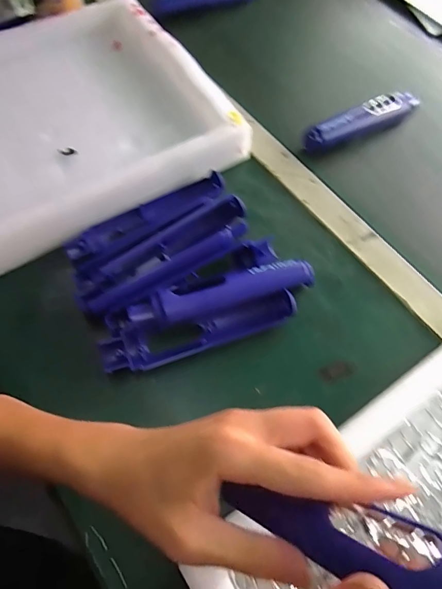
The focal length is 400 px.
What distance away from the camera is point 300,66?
2.752ft

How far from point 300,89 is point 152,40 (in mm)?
486

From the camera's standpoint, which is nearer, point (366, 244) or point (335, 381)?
point (335, 381)

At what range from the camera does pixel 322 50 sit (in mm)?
817

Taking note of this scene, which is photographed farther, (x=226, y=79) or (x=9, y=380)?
(x=226, y=79)

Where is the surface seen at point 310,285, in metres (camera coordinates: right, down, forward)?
(0.086, -0.009, 0.381)

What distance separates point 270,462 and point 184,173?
31.4 cm

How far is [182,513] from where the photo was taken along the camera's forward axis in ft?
0.637

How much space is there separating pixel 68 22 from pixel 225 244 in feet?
1.341

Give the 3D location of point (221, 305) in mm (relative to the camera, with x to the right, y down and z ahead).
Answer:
(1, 10, 354)

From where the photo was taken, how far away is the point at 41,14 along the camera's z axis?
1.805 feet

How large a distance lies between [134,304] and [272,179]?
0.742ft

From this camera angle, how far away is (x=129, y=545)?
295 millimetres

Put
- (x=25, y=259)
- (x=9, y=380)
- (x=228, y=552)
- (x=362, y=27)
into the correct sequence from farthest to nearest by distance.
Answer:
(x=362, y=27) > (x=25, y=259) > (x=9, y=380) > (x=228, y=552)

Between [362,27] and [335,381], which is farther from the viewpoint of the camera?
[362,27]

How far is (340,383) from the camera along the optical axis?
14.22 inches

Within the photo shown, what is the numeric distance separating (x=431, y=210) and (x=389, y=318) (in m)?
0.159

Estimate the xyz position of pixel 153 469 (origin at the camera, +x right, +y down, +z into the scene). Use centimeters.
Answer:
(-3.5, 9.1, 20.7)

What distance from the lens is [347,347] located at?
0.374 metres

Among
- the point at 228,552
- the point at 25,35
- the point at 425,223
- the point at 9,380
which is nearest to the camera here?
the point at 228,552

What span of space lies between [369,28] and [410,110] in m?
0.419

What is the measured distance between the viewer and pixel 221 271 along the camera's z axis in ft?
1.204

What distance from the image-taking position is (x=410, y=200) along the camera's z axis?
0.459 metres
